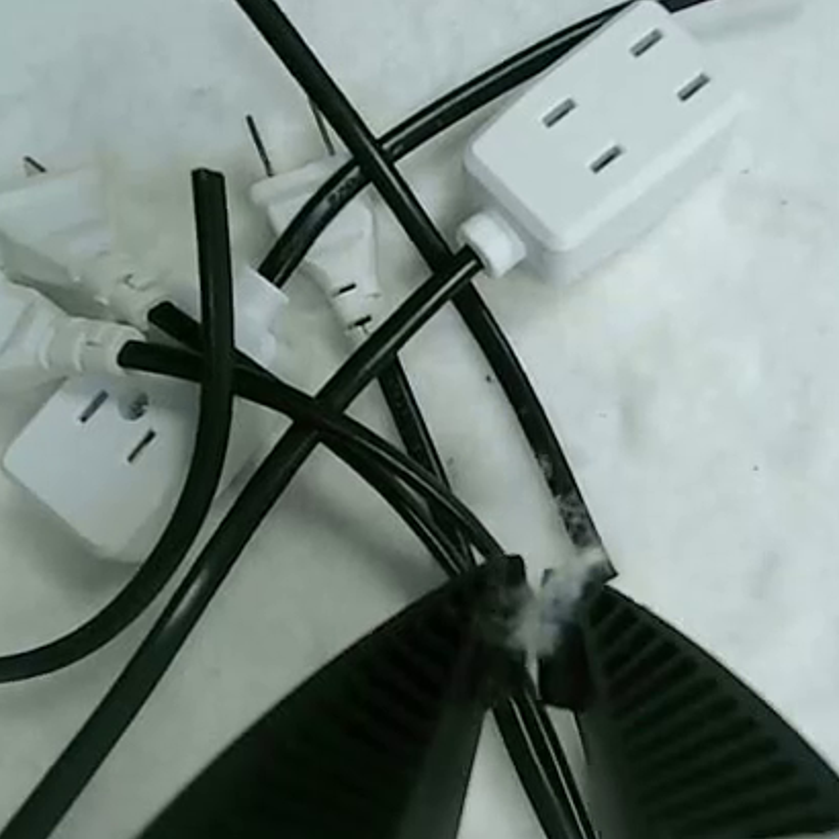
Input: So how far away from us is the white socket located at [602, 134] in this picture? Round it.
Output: 16 cm, roughly.
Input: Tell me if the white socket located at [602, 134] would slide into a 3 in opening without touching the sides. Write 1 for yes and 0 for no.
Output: 1
